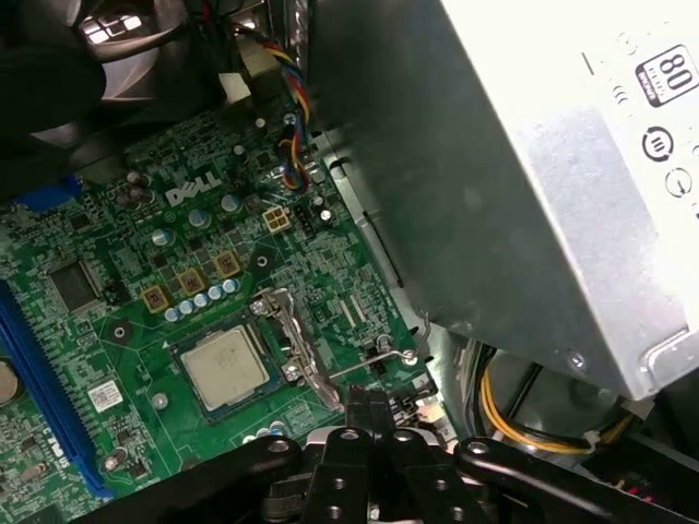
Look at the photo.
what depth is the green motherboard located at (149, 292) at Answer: 7.9 in
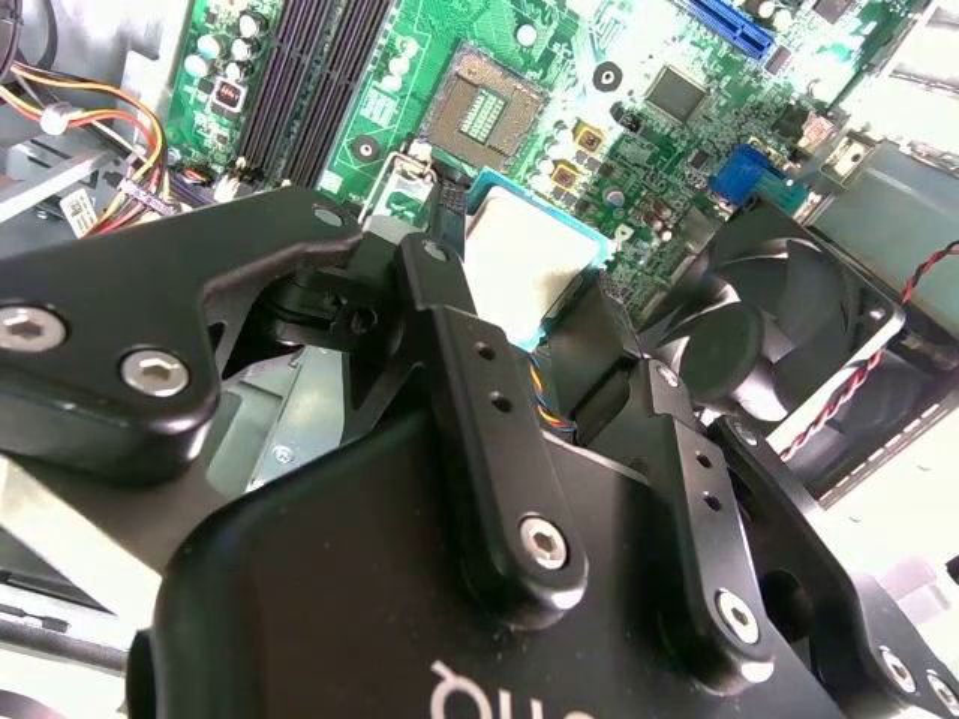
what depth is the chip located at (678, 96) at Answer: 9.6 in
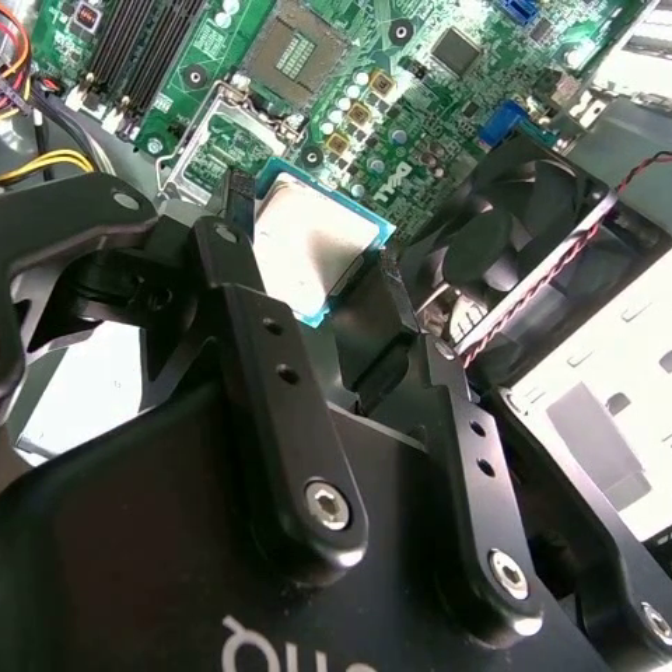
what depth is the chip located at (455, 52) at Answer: 10.9 in
